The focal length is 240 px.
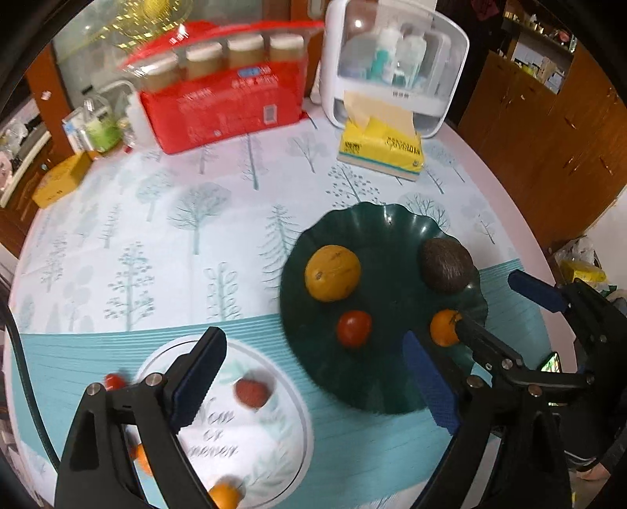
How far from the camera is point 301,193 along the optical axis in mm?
322

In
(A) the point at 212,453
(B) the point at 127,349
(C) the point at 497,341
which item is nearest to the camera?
(C) the point at 497,341

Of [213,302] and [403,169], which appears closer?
[213,302]

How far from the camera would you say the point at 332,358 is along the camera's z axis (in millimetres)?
212

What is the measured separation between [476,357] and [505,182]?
1.887 metres

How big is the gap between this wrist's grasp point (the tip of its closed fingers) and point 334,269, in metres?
0.088

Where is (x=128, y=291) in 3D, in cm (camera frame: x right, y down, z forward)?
(-23.0, 3.2, 23.7)

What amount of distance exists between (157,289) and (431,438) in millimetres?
350

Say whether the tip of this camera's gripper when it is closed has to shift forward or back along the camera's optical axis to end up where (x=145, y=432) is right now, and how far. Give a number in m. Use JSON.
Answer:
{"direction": "back", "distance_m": 0.085}

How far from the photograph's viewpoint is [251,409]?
0.194 m

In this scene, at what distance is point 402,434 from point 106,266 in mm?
421

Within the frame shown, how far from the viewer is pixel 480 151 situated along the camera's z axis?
1432 millimetres

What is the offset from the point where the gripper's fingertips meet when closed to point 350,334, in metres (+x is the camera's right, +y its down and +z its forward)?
(0.034, 0.027, 0.078)

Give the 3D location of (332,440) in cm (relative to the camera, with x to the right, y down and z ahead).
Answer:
(2.0, 16.6, 18.4)

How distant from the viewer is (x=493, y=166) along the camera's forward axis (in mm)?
1348

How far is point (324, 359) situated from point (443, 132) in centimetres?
57.4

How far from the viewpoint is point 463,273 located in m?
0.220

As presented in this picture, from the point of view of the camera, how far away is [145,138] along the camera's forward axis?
36.7 centimetres

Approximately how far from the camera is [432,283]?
23.8 centimetres

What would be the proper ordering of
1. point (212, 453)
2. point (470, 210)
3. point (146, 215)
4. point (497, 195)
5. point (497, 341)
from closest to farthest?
point (497, 341)
point (212, 453)
point (146, 215)
point (470, 210)
point (497, 195)

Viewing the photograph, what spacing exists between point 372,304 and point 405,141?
0.841 ft

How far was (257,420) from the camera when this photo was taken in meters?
0.189

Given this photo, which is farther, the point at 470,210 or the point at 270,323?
the point at 470,210

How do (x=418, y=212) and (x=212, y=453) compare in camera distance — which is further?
(x=418, y=212)

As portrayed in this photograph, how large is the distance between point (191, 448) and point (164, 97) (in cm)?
45.4

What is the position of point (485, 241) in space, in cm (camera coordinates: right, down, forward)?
(27.4, -3.7, 30.8)

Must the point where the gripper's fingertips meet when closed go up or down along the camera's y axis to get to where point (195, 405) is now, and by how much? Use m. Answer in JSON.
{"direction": "down", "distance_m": 0.021}
